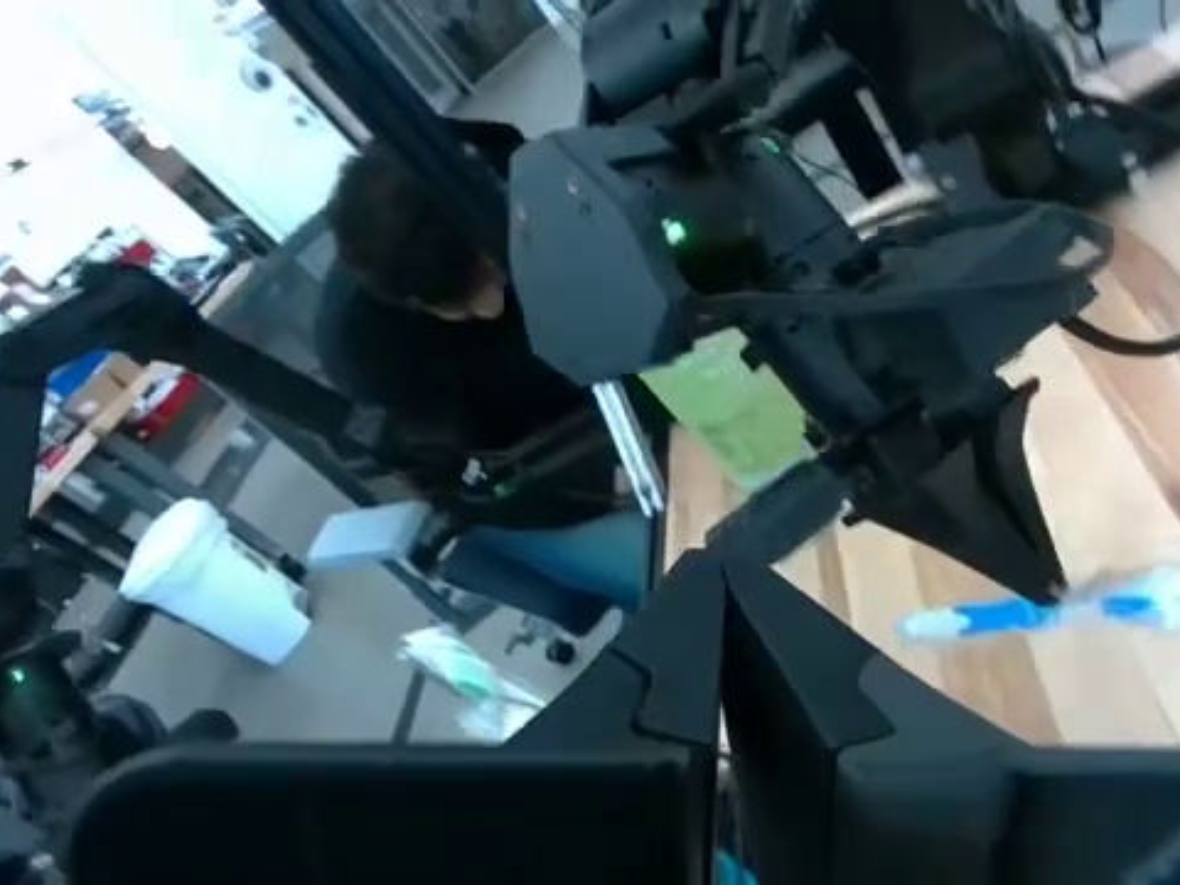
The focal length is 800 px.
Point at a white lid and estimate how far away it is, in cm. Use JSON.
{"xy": [180, 539], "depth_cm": 272.1}
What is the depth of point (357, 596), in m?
2.91
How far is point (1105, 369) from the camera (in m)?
0.48
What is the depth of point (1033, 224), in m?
0.24
